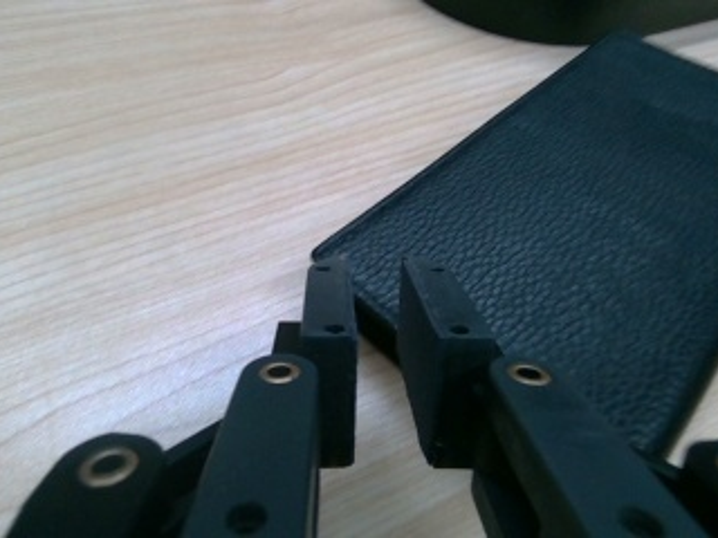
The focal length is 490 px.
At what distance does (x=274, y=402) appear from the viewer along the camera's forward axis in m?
0.064

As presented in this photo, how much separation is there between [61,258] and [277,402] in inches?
4.42

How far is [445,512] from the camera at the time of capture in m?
0.112

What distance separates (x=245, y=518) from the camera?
48mm

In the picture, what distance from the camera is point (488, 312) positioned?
118 mm

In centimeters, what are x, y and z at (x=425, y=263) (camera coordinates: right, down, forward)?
(1.3, -0.1, 10.0)

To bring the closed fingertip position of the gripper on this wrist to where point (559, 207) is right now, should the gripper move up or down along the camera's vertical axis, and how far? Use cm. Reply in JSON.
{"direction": "up", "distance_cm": 2.7}

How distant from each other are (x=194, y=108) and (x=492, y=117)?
115 mm

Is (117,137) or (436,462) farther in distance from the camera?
(117,137)

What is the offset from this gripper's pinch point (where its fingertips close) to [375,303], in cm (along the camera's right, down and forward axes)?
(0.2, 0.1, 0.5)

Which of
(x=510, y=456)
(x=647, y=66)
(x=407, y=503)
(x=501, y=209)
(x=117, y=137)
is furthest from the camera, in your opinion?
(x=647, y=66)

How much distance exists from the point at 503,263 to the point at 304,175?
0.253 feet

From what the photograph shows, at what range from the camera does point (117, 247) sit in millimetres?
145

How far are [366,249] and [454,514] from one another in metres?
0.068

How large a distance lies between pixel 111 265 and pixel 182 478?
0.325ft

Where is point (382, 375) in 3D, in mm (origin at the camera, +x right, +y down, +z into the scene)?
(6, 26, 119)

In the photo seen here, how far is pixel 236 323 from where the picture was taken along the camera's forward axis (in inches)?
5.32

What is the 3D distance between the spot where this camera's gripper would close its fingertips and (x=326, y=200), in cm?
6.2

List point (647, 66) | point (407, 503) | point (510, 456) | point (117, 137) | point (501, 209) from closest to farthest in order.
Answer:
point (510, 456) → point (407, 503) → point (501, 209) → point (117, 137) → point (647, 66)

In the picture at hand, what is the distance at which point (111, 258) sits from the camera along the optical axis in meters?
0.143

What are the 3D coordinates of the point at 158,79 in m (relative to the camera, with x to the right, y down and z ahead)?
(-0.084, -0.079, 0.197)

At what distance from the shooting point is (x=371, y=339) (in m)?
0.121

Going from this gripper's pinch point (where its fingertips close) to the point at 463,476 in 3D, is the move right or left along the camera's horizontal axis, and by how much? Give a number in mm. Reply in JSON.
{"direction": "right", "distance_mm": 23}

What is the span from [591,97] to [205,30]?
171mm

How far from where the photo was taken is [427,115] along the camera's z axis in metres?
0.200

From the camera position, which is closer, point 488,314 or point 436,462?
point 436,462

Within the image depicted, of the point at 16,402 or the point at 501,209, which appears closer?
the point at 16,402
